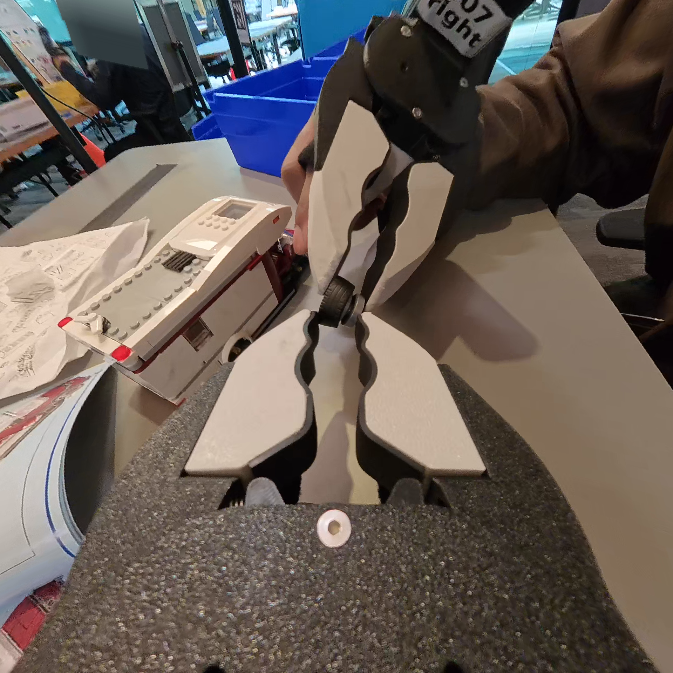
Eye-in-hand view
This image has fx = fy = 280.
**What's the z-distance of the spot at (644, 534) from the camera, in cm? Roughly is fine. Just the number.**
13

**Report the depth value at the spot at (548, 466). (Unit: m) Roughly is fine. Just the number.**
0.16

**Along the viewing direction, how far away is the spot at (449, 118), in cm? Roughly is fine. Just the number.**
15

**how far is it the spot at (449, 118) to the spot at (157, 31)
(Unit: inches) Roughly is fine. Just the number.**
76

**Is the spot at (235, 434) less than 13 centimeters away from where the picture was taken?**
yes

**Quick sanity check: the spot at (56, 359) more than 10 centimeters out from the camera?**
yes

